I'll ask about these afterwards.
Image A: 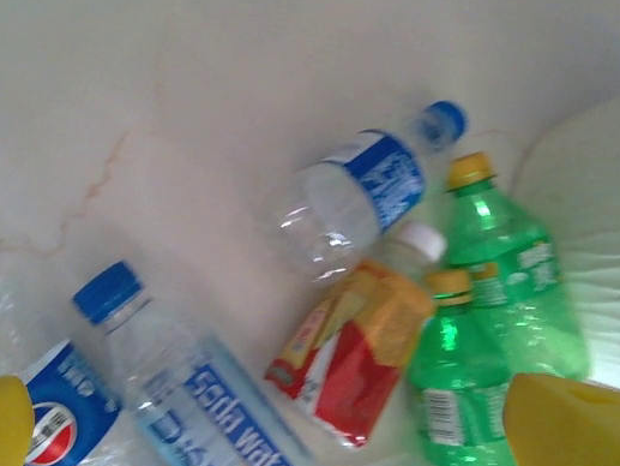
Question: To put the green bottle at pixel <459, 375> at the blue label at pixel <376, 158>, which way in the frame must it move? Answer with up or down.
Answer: up

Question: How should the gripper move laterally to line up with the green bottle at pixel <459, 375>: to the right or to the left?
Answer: right

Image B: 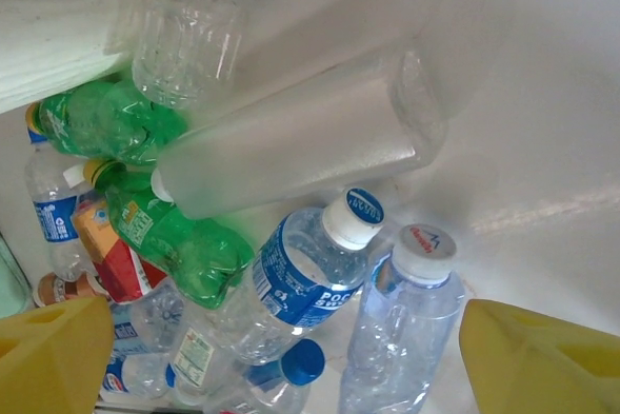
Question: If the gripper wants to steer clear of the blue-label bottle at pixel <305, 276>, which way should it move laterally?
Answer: left

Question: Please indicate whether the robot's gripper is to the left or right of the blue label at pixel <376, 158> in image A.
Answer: left

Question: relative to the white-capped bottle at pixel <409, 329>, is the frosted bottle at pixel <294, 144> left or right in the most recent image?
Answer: left

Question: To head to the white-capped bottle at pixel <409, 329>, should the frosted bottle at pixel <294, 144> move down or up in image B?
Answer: down

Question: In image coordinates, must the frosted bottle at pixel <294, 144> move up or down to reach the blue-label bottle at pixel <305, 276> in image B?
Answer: down

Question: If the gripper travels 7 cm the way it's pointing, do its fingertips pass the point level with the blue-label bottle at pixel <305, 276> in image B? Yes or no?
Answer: no

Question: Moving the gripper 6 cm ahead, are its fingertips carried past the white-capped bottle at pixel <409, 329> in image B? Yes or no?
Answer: no

